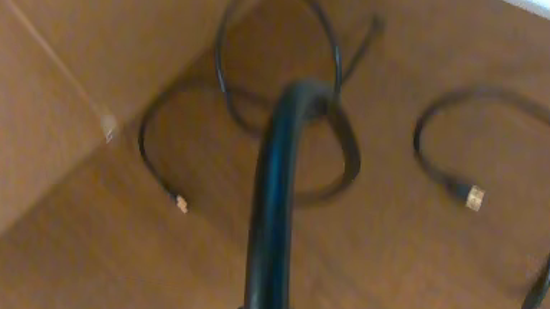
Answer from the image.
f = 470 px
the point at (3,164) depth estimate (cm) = 46
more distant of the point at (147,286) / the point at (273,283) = point at (147,286)
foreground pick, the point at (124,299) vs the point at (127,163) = point at (124,299)
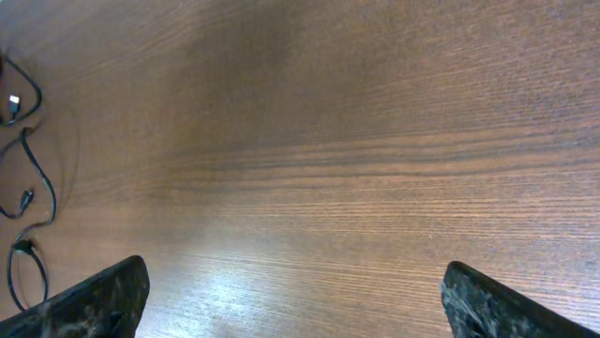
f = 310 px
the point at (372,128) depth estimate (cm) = 23
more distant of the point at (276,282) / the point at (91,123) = point at (91,123)
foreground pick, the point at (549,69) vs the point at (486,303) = point at (486,303)
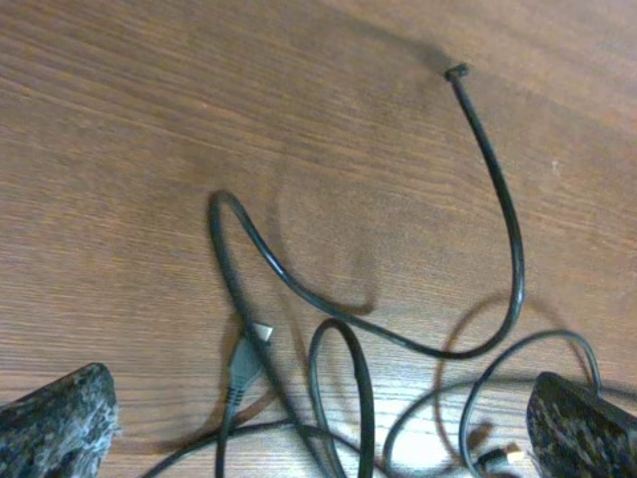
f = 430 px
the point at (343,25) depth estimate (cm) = 28
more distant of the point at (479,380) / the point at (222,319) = point at (479,380)
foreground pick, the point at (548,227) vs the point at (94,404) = point at (94,404)
